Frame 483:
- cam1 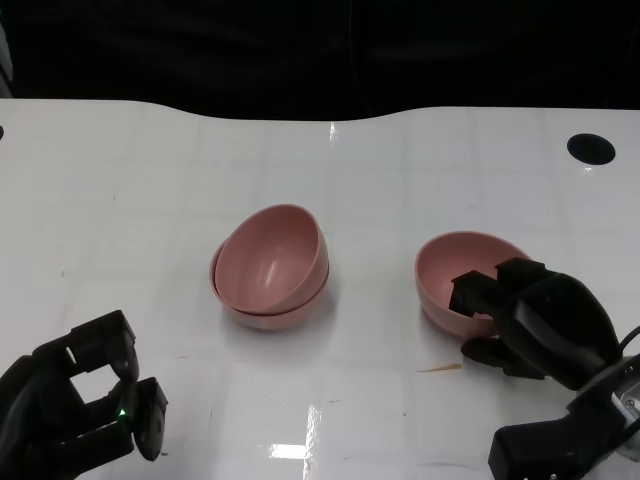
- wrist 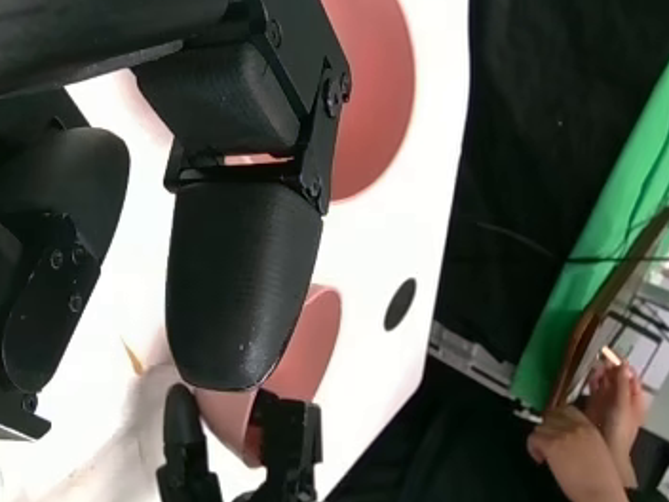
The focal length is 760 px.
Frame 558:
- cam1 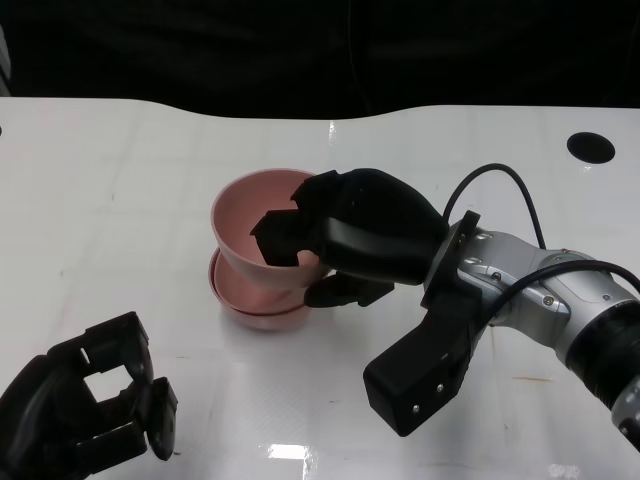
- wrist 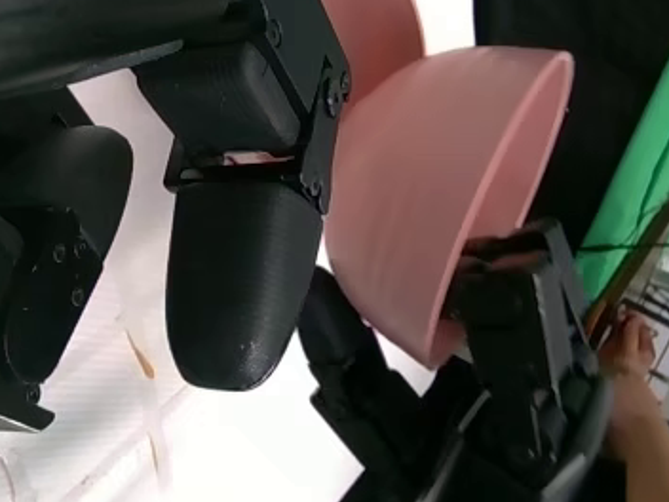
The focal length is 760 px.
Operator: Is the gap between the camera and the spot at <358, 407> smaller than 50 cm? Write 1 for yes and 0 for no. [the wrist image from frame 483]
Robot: 0
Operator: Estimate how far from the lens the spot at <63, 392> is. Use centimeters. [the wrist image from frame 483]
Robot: ~38.6 cm
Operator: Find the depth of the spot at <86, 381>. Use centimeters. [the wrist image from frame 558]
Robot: ~38.3 cm
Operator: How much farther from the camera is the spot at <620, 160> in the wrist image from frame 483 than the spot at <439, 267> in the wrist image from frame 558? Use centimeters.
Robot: 73.0 cm
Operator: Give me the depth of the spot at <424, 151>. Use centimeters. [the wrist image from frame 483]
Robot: ~65.3 cm
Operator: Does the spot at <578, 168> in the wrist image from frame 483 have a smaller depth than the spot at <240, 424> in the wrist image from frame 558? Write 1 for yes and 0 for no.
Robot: 0
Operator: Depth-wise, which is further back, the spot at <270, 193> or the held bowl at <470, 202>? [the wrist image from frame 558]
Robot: The held bowl at <470, 202>
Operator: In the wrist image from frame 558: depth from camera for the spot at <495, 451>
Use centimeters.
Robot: ~23.4 cm
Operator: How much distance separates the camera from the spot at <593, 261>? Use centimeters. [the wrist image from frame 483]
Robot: ~106.0 cm
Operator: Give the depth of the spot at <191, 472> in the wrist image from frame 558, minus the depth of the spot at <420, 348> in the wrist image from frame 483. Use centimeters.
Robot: -36.2 cm
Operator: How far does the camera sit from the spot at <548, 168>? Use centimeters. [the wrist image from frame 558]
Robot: ~102.9 cm
